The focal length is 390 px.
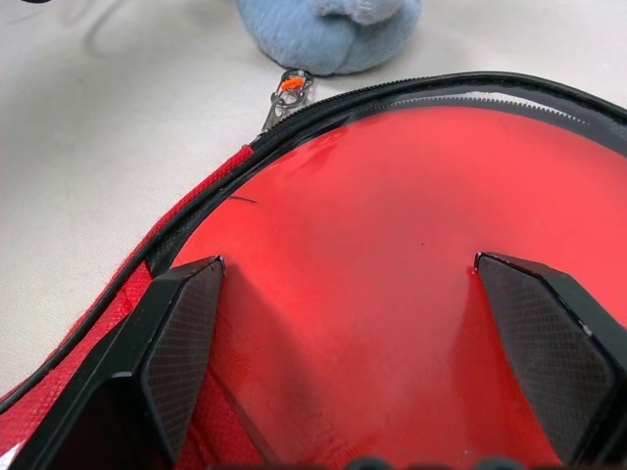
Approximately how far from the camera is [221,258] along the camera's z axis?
104mm

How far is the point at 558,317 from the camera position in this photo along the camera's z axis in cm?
6.9

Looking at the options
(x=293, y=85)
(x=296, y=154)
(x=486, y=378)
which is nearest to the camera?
(x=486, y=378)

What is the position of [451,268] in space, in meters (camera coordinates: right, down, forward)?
(0.039, 0.009, 0.105)

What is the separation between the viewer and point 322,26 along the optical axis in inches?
5.91

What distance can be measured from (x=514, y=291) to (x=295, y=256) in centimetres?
5.5

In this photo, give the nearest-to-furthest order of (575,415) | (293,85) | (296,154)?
1. (575,415)
2. (296,154)
3. (293,85)

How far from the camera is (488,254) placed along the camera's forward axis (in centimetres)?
9.9

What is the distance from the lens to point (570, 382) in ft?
0.219

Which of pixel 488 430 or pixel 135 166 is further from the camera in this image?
pixel 135 166

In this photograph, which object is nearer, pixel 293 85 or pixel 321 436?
pixel 321 436

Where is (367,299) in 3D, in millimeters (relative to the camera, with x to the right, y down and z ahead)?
(16, 17, 101)

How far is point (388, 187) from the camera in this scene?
0.117 metres

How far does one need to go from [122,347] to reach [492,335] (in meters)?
0.084

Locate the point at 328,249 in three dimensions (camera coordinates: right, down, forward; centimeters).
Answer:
(0.6, 0.4, 10.9)

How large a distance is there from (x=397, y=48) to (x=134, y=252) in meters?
0.132

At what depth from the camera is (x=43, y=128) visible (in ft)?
0.566

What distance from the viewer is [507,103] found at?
138 mm

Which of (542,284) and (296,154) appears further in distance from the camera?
(296,154)

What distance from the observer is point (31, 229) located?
14.2 centimetres

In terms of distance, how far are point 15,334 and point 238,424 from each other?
0.267 ft

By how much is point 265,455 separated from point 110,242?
0.094 m
